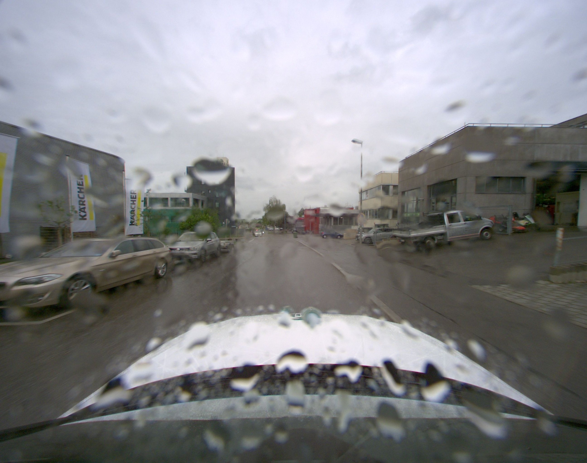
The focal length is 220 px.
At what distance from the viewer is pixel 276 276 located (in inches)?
292

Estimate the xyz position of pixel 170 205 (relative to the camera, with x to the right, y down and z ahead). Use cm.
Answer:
(-3328, -649, 5736)

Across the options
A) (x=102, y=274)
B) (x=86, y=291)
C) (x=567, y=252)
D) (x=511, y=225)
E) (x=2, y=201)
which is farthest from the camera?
(x=511, y=225)

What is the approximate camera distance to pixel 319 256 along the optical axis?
42.4 ft

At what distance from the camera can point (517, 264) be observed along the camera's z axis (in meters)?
7.21

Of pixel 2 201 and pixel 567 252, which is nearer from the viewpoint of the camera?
pixel 567 252

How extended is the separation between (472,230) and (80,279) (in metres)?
16.6

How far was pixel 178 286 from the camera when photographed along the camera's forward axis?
10403mm

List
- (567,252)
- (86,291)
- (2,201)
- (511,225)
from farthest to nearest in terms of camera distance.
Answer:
(511,225)
(2,201)
(567,252)
(86,291)

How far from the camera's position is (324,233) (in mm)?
38696

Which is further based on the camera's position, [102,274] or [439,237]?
[439,237]

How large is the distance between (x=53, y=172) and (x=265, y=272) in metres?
17.4

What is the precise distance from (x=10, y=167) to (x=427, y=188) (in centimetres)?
2651

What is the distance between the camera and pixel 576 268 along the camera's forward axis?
18.5 ft

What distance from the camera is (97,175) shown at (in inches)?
693

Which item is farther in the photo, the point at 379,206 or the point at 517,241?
the point at 379,206

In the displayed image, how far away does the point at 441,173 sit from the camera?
18463mm

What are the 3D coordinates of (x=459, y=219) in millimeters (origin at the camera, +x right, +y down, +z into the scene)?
(9379, -619, 12750)

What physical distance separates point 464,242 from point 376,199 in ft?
67.9

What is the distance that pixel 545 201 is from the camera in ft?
68.4

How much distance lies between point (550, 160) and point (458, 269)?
51.1 ft

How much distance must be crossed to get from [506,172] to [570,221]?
9036 millimetres

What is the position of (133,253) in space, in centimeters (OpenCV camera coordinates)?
(-476, 68, 636)
